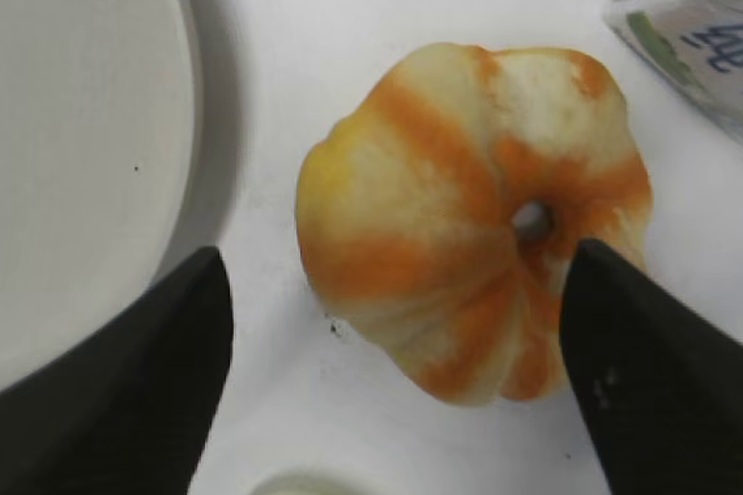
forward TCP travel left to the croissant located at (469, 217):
0.029 m
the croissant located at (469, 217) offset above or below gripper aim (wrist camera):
Up by 0.001 m
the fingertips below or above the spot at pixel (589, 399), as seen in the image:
Above
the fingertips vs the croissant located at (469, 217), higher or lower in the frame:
Lower
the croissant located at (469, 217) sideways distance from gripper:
Right by 0.016 m
